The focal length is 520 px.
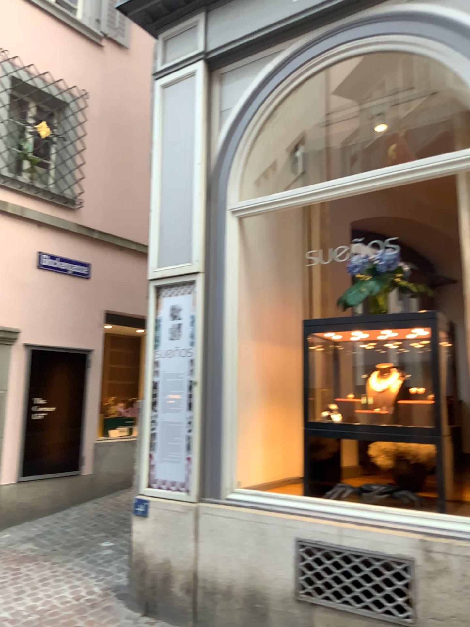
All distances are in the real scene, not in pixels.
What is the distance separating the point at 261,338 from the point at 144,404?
3.35 ft

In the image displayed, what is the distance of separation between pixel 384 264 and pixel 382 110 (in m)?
1.30

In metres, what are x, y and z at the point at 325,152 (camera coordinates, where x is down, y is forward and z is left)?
(-1.33, 4.46, -0.79)

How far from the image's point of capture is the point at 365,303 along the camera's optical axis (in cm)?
346

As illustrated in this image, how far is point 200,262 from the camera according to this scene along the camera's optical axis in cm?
382

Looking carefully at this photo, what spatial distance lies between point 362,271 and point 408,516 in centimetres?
155

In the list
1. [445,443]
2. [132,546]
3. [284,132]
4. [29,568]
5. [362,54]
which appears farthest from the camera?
[29,568]

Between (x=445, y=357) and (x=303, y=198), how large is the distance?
1.38m

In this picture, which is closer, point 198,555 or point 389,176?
point 389,176

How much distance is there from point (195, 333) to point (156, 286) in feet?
1.61

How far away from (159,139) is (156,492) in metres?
2.73

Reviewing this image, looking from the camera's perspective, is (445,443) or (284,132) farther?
(284,132)

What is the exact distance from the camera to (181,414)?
3.73m

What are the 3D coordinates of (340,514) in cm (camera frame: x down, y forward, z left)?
(120, 299, -61)

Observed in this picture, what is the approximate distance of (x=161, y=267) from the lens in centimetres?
390

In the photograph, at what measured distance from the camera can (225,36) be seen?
12.9ft

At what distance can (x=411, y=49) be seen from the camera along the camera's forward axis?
3.23 meters

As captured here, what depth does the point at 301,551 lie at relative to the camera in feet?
9.86

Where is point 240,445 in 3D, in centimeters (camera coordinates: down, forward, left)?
(99, 369, -4)

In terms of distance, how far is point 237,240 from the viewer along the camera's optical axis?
391 cm

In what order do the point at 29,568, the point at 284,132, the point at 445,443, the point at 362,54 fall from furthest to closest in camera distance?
the point at 29,568 > the point at 284,132 > the point at 362,54 > the point at 445,443

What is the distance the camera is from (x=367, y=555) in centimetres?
282

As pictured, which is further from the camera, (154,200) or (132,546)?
(154,200)
